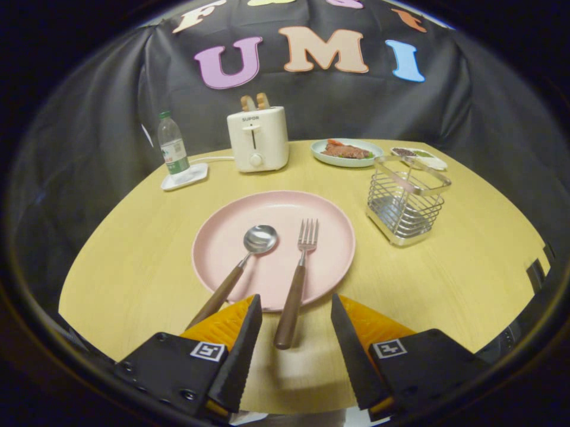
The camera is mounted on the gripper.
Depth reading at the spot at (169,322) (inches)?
Around 6.6 inches

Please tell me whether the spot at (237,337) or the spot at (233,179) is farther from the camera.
The spot at (233,179)

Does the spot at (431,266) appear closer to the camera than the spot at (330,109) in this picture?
Yes

